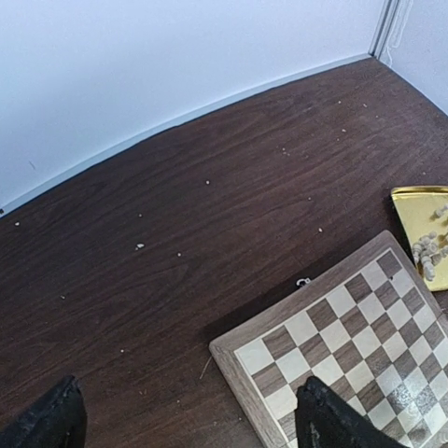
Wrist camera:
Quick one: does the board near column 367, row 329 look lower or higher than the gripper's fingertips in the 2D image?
higher

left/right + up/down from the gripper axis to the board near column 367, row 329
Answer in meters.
0.210 m to the right and 0.149 m down

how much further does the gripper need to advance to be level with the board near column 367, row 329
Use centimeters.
18.5 cm

